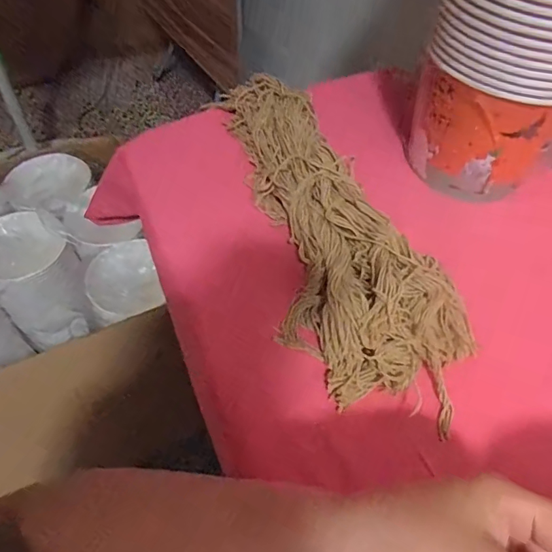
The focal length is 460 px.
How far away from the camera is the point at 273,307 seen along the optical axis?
421 mm

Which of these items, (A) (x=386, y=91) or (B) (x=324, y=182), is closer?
(B) (x=324, y=182)

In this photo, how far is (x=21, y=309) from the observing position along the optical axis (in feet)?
2.893

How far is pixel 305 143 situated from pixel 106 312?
0.481 m

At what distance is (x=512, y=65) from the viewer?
0.396 metres

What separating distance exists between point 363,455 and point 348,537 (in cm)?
14.1

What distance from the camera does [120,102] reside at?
1.954 m

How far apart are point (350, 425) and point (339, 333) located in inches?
2.77

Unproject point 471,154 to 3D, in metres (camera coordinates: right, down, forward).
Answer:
(0.194, -0.121, 0.458)

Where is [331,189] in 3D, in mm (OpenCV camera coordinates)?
(52, -81, 433)

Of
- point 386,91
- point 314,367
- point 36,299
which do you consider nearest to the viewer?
point 314,367

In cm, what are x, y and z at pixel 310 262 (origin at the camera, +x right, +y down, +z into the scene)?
(3.1, -1.2, 41.2)

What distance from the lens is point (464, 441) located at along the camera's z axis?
34.6 centimetres

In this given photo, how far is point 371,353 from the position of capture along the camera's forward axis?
1.143ft

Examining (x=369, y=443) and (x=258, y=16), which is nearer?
(x=369, y=443)

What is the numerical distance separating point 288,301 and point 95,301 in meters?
0.451

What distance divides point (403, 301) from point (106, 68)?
6.372 ft

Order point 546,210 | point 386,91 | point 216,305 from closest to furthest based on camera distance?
point 216,305
point 546,210
point 386,91

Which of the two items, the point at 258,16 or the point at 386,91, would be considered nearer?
the point at 386,91

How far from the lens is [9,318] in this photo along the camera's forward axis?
2.909ft

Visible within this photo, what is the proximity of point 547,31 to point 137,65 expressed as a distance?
1.945 meters

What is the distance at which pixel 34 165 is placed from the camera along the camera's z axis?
96.0cm

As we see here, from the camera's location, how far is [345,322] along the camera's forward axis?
349mm
